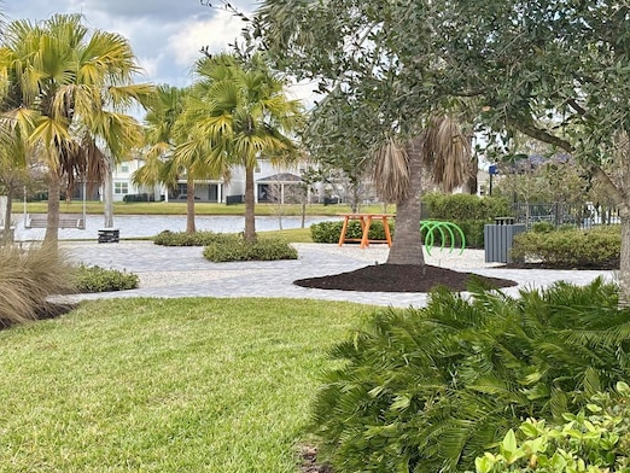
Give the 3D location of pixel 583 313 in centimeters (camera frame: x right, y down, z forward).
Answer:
(115, 33, 281)

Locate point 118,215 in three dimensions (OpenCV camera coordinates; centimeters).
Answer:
(-1176, -126, 4063)

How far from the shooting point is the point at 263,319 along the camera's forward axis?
23.1 ft

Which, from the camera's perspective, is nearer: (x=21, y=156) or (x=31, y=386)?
(x=31, y=386)

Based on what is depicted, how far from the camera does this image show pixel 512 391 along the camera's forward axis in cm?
243

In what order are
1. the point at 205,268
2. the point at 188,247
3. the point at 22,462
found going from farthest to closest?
the point at 188,247 > the point at 205,268 > the point at 22,462

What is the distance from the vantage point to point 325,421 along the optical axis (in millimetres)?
3143

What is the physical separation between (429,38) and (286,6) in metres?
0.94

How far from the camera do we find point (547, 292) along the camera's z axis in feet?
10.8

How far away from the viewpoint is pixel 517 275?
36.9 ft

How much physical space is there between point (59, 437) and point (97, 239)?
1971 centimetres

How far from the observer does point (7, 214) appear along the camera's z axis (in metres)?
17.1

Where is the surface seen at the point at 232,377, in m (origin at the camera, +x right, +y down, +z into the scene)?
(-0.59, 1.00, 4.75)

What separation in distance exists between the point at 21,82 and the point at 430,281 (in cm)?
669

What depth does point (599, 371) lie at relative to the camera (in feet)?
7.80

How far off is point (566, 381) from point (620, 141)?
1.81 m

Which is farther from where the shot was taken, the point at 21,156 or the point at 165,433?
the point at 21,156

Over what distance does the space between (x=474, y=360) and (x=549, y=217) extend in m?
15.9

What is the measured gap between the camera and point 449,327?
305 centimetres

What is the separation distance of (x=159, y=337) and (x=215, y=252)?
8.32 m

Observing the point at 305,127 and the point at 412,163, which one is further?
the point at 412,163

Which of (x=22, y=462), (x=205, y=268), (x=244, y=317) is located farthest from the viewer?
(x=205, y=268)

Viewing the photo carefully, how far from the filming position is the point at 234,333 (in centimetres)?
629
